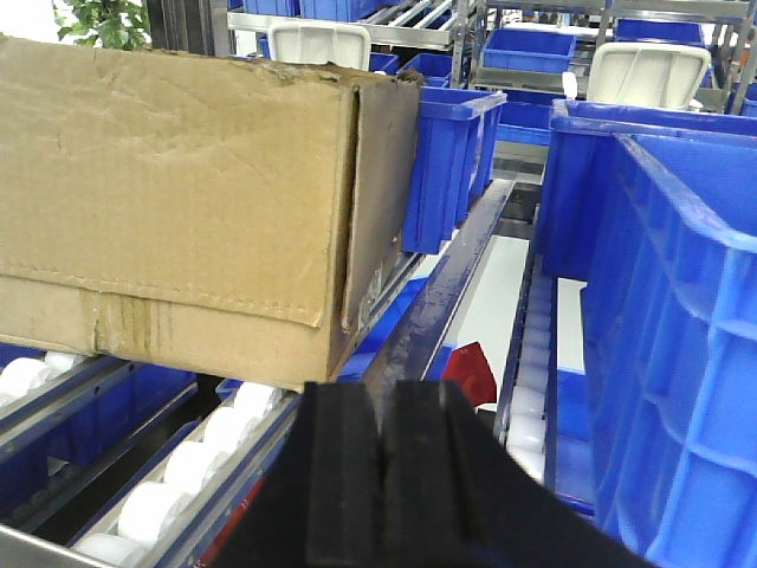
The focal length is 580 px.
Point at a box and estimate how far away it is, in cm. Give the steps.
Pixel: (200, 200)
Opposite edges: (179, 367), (211, 58)
Apparent size = sqrt((211 - 179)**2 + (367 - 58)**2) = 311 px
True size ~ 20.5 cm
Distance from the camera = focal length * true size / apparent size = 580 * 20.5 / 311 = 38.2 cm
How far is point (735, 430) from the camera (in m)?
0.21
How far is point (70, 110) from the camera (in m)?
0.35
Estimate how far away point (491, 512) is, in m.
0.08
